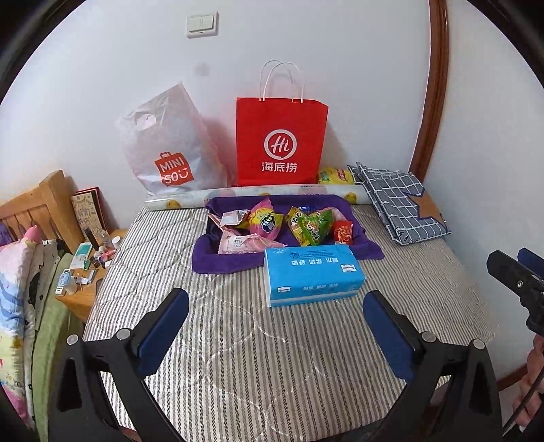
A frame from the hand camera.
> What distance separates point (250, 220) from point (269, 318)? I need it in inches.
8 in
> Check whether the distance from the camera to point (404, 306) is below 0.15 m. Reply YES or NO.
NO
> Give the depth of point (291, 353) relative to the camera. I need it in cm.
27 cm
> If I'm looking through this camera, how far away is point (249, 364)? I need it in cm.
25 cm
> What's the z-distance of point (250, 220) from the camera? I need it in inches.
17 in
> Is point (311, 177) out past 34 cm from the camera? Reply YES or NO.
YES
